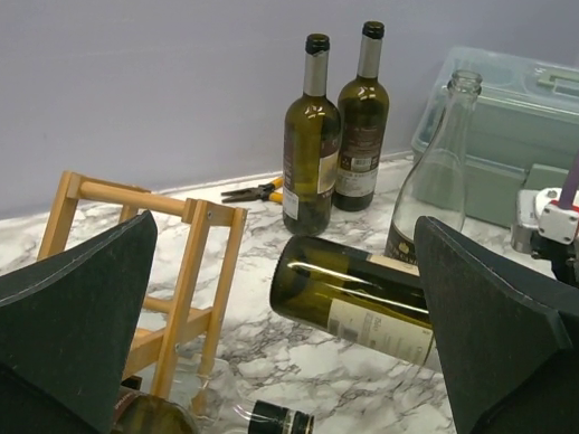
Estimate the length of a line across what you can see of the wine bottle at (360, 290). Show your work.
Physical size ≈ 6.9 cm
Edges: (344, 339), (372, 255)
Size in the image = √((372 - 344)² + (339 - 255)²) = 89 px
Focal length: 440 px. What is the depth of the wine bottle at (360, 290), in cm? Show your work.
Distance = focal length · physical size / size in the image = 440 · 6.9 / 89 = 34.1 cm
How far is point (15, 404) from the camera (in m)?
0.08
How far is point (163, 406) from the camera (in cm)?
28.6
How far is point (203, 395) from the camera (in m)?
0.37
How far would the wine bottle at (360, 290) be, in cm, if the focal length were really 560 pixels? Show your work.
Distance = focal length · physical size / size in the image = 560 · 6.9 / 89 = 43.4 cm
